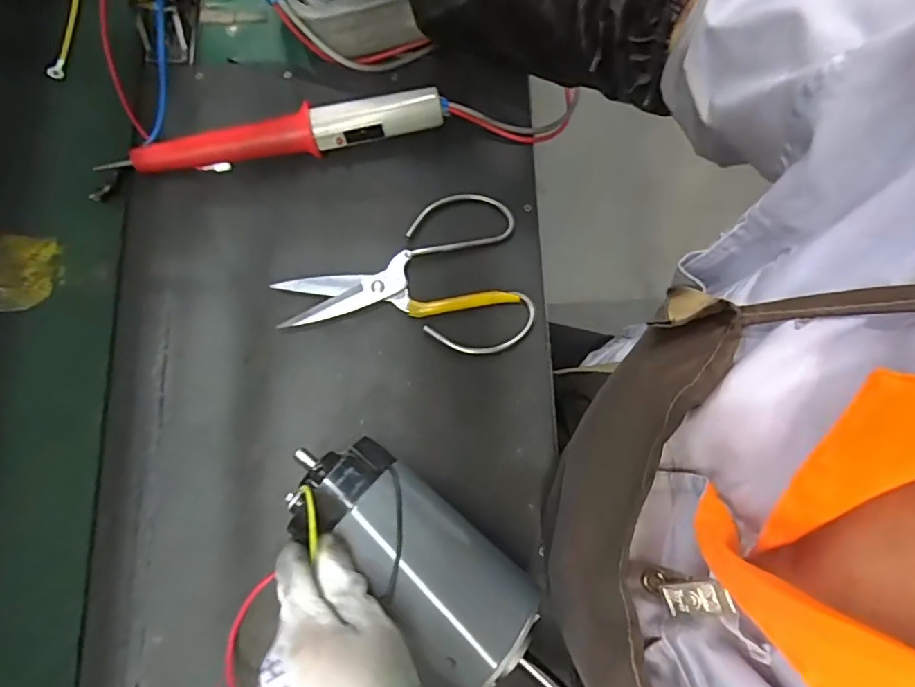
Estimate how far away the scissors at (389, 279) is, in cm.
41.3
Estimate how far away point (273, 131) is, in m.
0.410
